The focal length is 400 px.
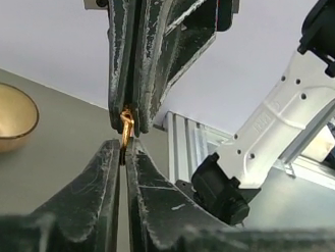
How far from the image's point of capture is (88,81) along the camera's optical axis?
33.57 inches

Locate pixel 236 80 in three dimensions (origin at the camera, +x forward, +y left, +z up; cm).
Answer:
(86.3, -14.5, 9.8)

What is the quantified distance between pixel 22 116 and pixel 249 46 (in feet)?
1.525

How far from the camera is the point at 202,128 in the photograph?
91.9cm

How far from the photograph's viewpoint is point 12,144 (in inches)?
22.17

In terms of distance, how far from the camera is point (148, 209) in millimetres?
84

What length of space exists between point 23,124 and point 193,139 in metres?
0.383

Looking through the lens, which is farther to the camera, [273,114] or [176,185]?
[176,185]

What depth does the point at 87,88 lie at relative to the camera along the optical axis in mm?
863

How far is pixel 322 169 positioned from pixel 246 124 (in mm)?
563

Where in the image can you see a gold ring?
(125, 119)

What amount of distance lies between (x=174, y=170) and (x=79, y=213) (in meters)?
0.689

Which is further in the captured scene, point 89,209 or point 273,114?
point 273,114

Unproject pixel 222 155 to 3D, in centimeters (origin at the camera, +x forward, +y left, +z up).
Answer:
(57.6, -7.5, -4.0)

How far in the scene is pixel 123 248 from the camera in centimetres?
9.4

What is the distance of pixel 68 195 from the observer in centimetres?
9.1

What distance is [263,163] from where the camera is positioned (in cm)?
55.0
